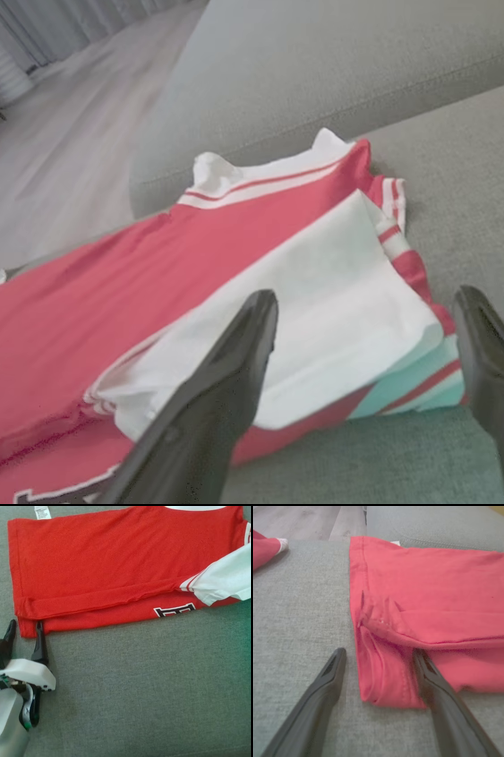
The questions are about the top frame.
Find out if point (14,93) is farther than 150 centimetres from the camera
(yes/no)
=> Yes
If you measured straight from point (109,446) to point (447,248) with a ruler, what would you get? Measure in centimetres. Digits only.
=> 18.2
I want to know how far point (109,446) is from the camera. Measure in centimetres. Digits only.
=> 21.0
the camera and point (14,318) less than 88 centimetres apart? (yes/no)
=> Yes
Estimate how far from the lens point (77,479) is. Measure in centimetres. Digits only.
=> 20.6
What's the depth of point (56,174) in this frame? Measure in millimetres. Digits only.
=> 1847
